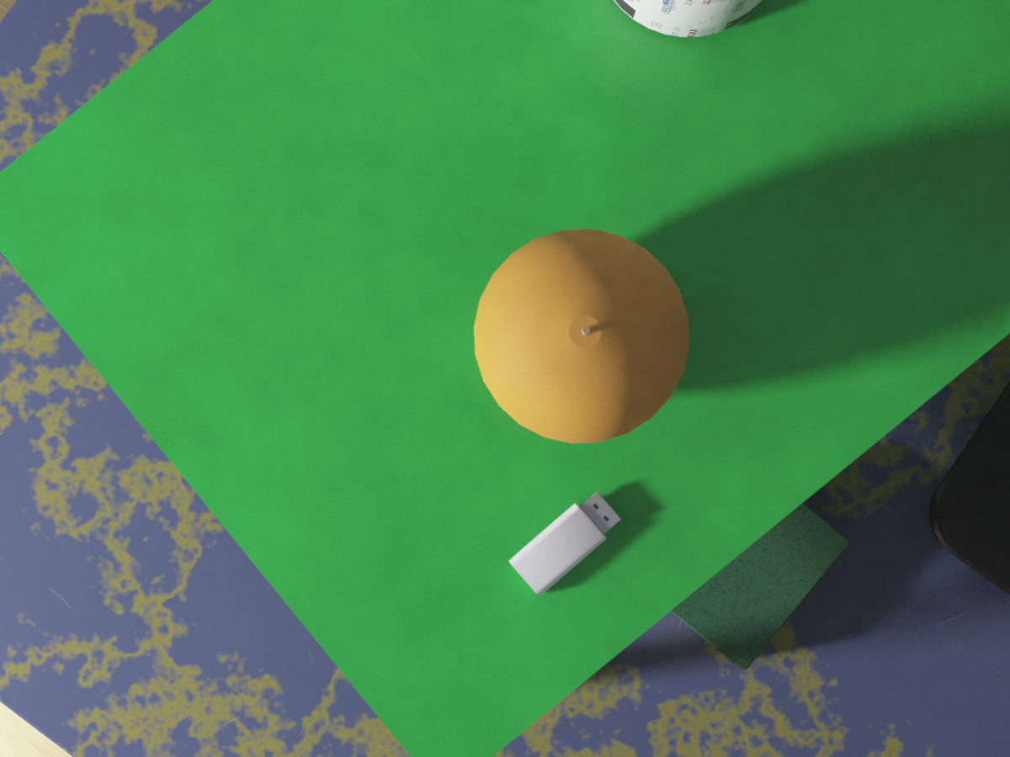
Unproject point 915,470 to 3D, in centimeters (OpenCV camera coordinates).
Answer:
(22.3, 5.0, 105.8)

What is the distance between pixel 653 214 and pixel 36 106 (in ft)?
1.46

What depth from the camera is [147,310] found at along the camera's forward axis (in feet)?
2.49

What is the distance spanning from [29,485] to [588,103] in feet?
1.47

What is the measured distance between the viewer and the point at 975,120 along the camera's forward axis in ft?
2.50

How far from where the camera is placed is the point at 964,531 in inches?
41.24

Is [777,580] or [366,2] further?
[777,580]

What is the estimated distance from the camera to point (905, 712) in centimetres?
105.5

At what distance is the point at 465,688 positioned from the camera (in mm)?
756

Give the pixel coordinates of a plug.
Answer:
(565,543)

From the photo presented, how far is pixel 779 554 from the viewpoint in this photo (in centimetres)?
102.0

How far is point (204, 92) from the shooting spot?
0.76m

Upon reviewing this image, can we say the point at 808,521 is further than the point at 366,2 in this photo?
Yes

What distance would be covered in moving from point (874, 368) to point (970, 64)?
125 mm

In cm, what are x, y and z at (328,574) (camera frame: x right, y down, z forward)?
(-6.8, 7.6, 75.7)

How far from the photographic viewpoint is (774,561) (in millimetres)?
1020

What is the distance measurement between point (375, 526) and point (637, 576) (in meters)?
0.10
